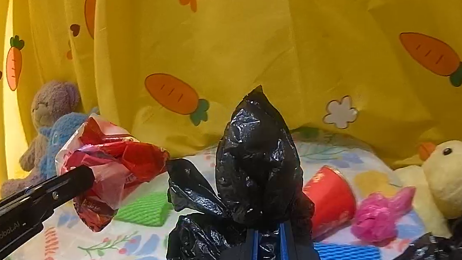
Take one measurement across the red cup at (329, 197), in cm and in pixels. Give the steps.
Physical span ≈ 8.4 cm
Edge pixels: (323, 166), (336, 229)
Apparent span = √((336 − 323)² + (229 − 166)²) = 64 px
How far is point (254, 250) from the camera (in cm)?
9.7
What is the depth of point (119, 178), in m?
0.16
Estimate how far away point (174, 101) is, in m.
0.54
